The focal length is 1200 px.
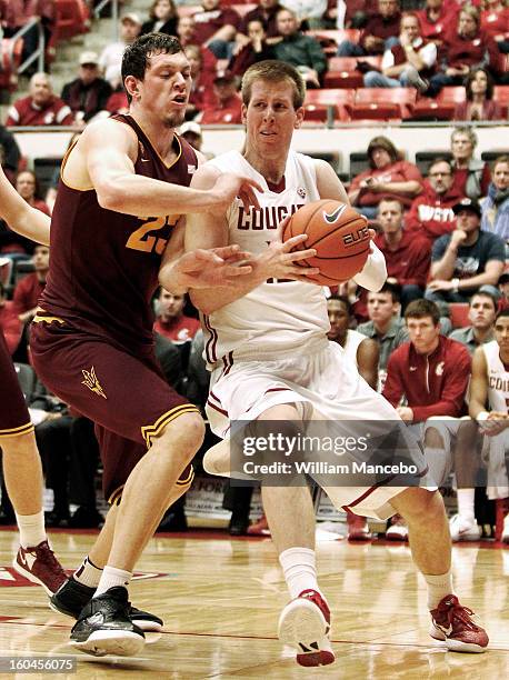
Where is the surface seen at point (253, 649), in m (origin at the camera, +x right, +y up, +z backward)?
(0.00, -1.02, -3.97)

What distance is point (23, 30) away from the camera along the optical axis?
14.9 meters

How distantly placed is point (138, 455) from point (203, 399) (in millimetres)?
4411

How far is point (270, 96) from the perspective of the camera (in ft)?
13.1

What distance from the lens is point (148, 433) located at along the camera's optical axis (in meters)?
3.79

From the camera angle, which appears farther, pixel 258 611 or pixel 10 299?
pixel 10 299

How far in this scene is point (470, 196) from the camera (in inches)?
412

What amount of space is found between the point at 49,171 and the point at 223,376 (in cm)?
945

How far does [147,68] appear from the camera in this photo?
13.6 ft

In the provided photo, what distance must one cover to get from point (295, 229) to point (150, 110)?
78 cm

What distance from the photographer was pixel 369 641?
163 inches

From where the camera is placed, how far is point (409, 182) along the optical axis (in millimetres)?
10789

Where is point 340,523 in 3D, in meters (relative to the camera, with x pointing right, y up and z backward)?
(0.62, -1.32, -8.60)

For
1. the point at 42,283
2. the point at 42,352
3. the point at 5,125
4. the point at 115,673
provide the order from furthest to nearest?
the point at 5,125 → the point at 42,283 → the point at 42,352 → the point at 115,673

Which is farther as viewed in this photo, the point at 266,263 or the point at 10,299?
the point at 10,299

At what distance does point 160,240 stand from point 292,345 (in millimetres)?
618

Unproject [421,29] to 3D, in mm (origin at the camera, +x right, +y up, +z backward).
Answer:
(1799, 3341, -12898)

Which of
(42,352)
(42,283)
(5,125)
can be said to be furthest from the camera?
(5,125)

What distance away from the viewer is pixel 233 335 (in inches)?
159

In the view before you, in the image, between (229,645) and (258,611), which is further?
(258,611)

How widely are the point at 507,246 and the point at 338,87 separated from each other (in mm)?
3990

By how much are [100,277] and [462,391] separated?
473cm

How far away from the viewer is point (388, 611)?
485 centimetres
